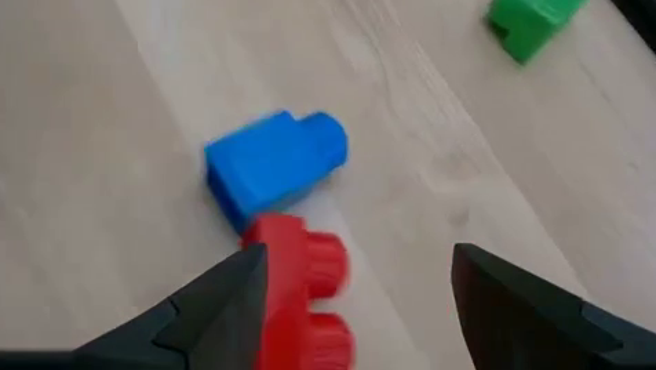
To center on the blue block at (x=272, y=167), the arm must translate left.
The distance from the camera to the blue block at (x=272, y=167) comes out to 7 inches.
